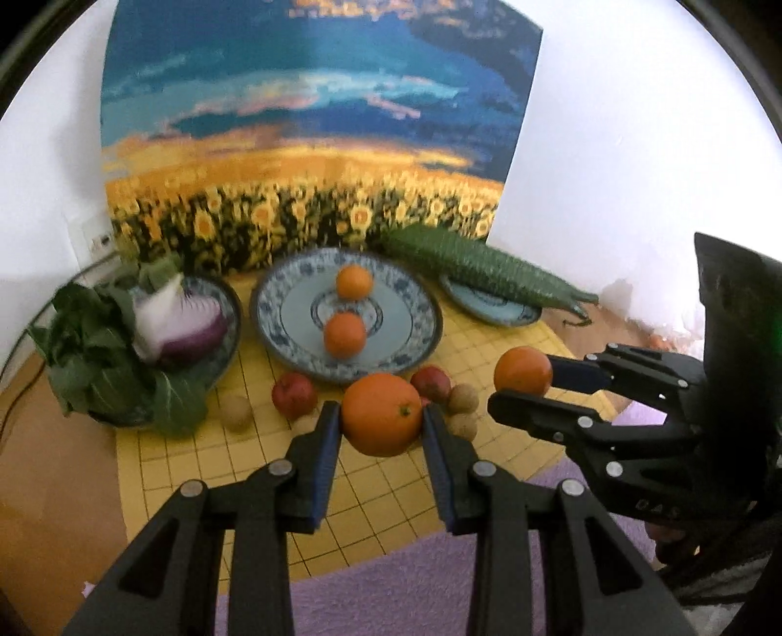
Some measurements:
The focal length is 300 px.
Output the position of the sunflower painting relative to the camera: x, y, z in cm, axes x right, y down, z forward.
(-10.2, -18.7, 21.8)
